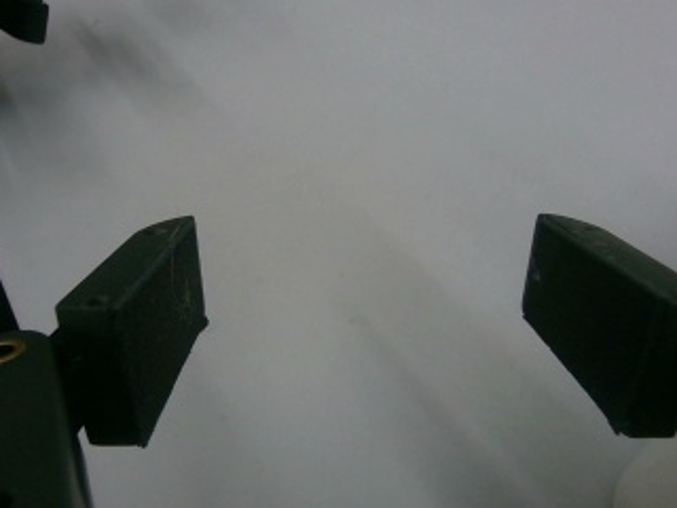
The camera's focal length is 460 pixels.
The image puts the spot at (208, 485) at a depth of 16 cm.
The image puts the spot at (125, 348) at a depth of 7 cm.
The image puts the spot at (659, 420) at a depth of 8 cm.
